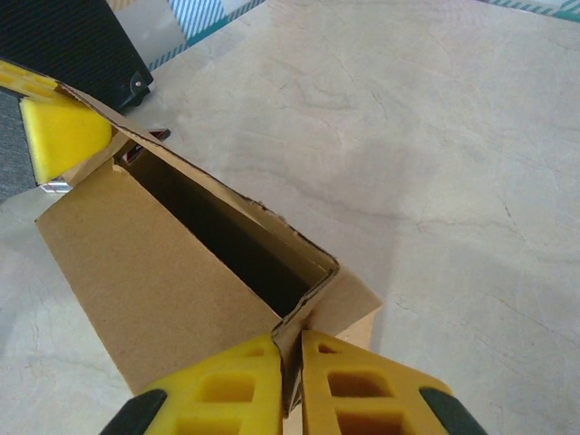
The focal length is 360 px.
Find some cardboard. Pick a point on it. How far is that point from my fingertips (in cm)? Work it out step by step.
Where the fingertips would meet: pixel (291, 352), depth ≈ 9.3 cm
Cardboard: pixel (182, 269), depth ≈ 12.4 cm
Forward = object depth - fingertip depth = 12.4 - 9.3 = 3.1 cm
Right of the fingertips ≈ -3.7 cm
Down from the fingertips ≈ -1.7 cm
Distance = sqrt(forward^2 + right^2 + down^2) = sqrt(3.1^2 + (-3.7)^2 + (-1.7)^2) = 5.1 cm
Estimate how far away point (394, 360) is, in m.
0.236
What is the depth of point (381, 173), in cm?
32.9
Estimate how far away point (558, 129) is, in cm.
31.0
